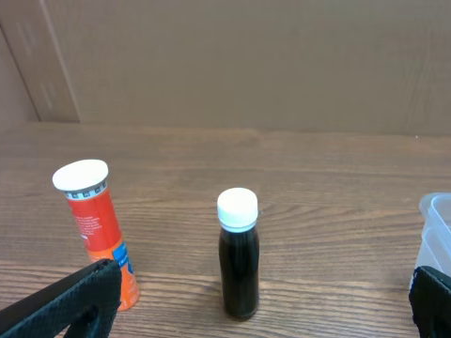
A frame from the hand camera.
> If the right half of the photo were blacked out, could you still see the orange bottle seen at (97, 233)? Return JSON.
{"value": "yes"}
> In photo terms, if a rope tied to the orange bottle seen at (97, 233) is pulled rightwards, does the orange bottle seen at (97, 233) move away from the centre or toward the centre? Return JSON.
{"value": "toward the centre"}
